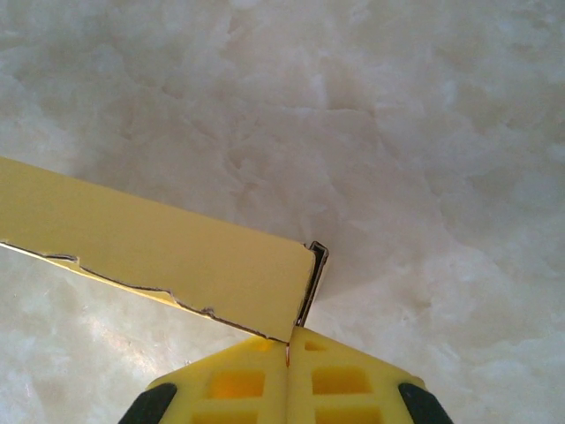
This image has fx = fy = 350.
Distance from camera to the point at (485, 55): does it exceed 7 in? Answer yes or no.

yes

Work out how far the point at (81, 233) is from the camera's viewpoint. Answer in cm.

9.2 cm

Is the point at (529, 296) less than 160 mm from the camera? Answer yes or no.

no

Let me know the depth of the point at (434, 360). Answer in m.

0.213 m

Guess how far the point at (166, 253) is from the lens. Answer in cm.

9.1 cm

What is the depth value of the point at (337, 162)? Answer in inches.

9.2 in

